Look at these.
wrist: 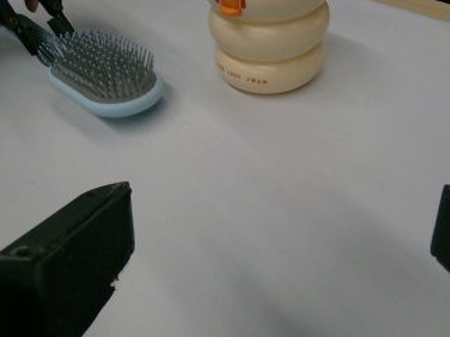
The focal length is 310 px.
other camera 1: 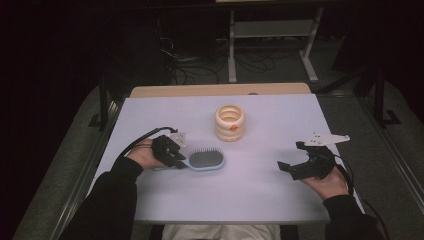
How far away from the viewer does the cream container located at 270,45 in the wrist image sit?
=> Around 0.230 meters.
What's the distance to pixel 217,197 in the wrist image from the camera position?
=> Around 0.214 meters.
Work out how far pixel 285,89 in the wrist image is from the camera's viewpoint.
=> Around 0.261 meters.
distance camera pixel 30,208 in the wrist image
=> Around 0.230 meters.
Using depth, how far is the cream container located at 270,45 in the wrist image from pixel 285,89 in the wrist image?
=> Around 0.044 meters.
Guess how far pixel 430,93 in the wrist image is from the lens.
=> Around 0.252 meters.
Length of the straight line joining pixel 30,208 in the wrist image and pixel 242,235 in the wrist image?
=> Around 0.155 meters.
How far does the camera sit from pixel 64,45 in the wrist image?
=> Around 0.286 meters.
